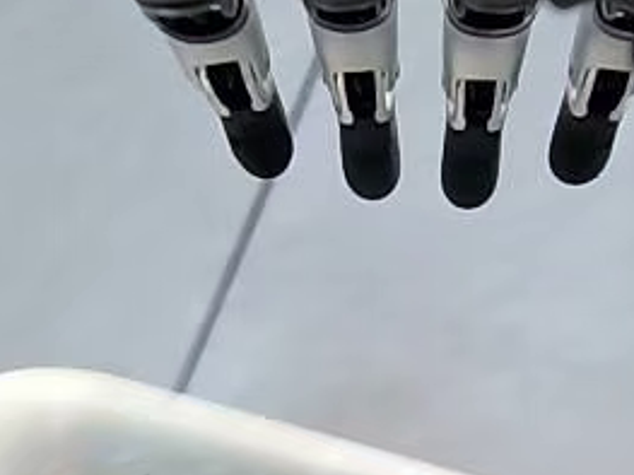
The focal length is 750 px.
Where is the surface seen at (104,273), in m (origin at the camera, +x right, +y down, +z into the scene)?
(-0.174, 0.031, 0.662)

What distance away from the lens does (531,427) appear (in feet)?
1.69

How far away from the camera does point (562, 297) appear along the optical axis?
1.726 ft

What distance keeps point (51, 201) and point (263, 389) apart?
0.26m

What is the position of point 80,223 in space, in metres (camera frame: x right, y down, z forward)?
(-0.198, -0.011, 0.680)

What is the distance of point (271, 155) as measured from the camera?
17.7 cm

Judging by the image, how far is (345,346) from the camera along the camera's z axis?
576mm

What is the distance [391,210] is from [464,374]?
5.52 inches

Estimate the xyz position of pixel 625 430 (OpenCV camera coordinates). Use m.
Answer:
(0.215, 0.135, 0.492)

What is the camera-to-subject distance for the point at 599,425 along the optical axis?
50.0 cm

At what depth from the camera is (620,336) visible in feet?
1.66

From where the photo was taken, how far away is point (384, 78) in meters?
0.15

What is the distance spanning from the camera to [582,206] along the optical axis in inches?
21.02

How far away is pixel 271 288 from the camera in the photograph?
60.8 cm

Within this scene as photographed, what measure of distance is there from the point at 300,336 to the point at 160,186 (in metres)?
0.18
